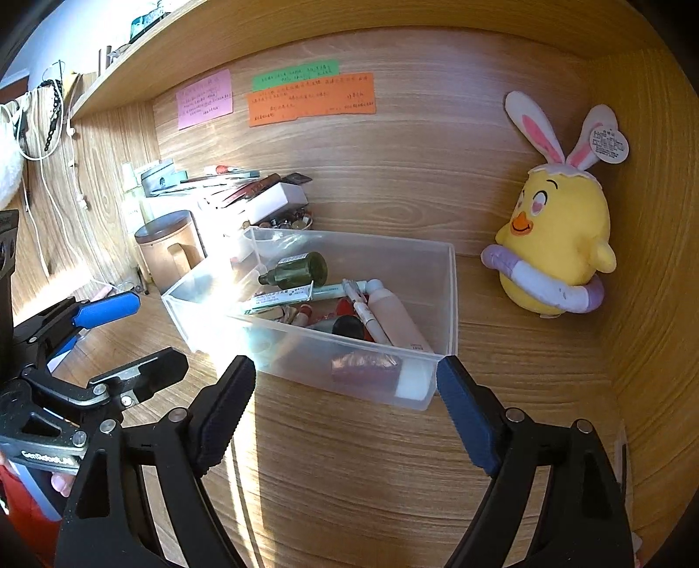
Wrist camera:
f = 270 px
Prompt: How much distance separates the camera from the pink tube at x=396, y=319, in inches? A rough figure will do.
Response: Its depth is about 9in.

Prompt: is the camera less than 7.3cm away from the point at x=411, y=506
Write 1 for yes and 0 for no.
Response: 0

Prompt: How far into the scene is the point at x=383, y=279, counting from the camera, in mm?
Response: About 317mm from the camera.

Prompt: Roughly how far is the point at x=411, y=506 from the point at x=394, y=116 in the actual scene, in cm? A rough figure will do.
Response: 42cm or so.

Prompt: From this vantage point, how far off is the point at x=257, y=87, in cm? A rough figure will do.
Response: About 32cm from the camera.

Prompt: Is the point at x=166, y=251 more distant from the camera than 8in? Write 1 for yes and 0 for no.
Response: 1

